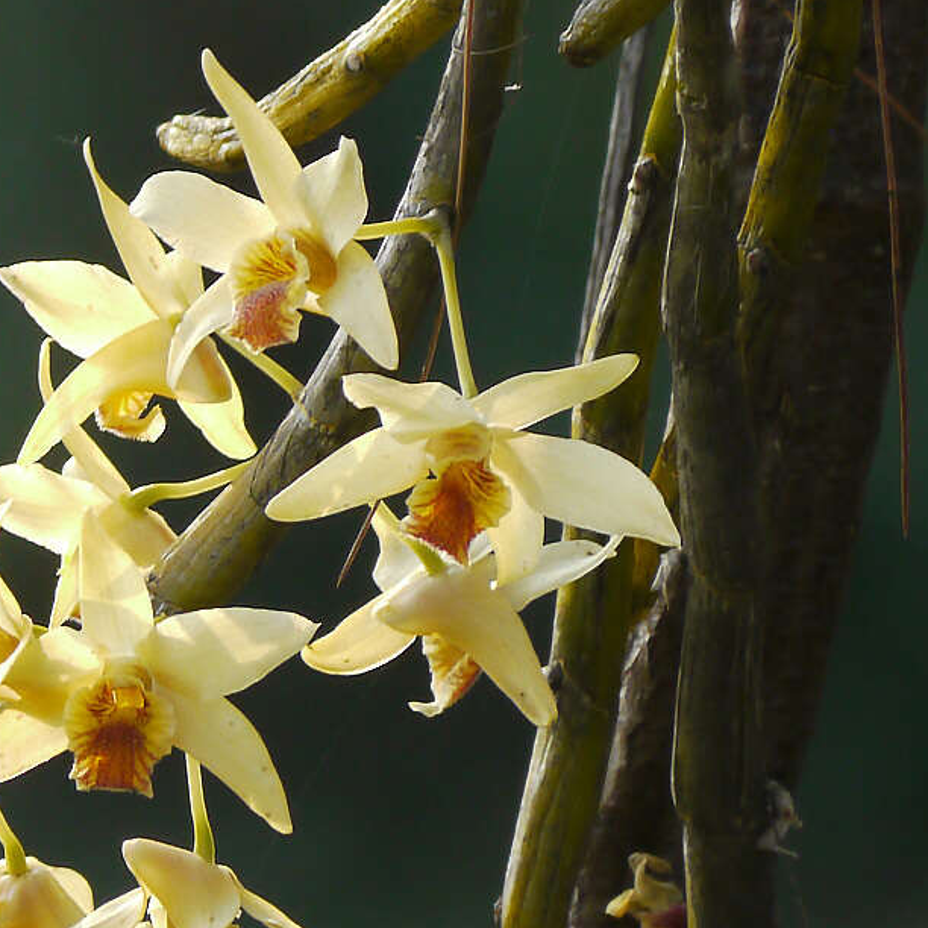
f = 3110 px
**Question:** the depth at the orchid petal seen at (589, 487)?
a: 17.8 centimetres
b: 38.9 centimetres
**Answer:** b

**Question:** Distance of point (587, 487) from the lens?
a: 74.5 centimetres
b: 272.9 centimetres
c: 142.6 centimetres
d: 38.9 centimetres
**Answer:** d

**Question:** Let me know the depth of the orchid flower cluster seen at (62, 675).
a: 11.9 centimetres
b: 38.4 centimetres
c: 21.4 centimetres
d: 6.6 centimetres
**Answer:** b

**Question:** If you measured straight from the orchid petal seen at (589, 487) to the yellow orchid flower seen at (487, 467) with a ruler, what would you get?
**Answer:** 1.3 centimetres

**Question:** What distance separates the yellow orchid flower seen at (487, 467) from the camera?
a: 264.0 centimetres
b: 38.7 centimetres
c: 73.4 centimetres
d: 139.2 centimetres
**Answer:** b

